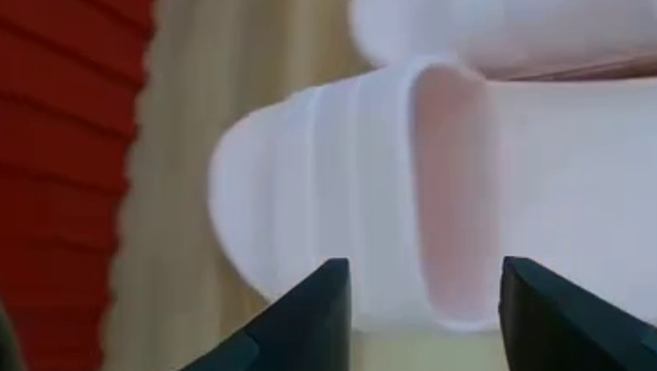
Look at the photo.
distance camera the surface at 302,352
A) 35 millimetres
B) 67 millimetres
Answer: B
Camera-wise, the surface at 599,354 or the surface at 518,276, which is closer?
A) the surface at 599,354
B) the surface at 518,276
Answer: A
What's the camera's distance to the surface at 57,18?
A) 159 millimetres
B) 289 millimetres
C) 88 millimetres
D) 48 millimetres
Answer: B
Straight-line distance, the surface at 518,276 to the surface at 527,301? (Unit: millimetres)
Answer: 6 millimetres
Which is the more distant of the surface at 389,355 and the surface at 354,71?
A) the surface at 389,355
B) the surface at 354,71
Answer: B
Give the depth of the surface at 527,301 relative to the camera.
A) 822 millimetres
B) 85 millimetres
C) 386 millimetres
D) 181 millimetres
Answer: B
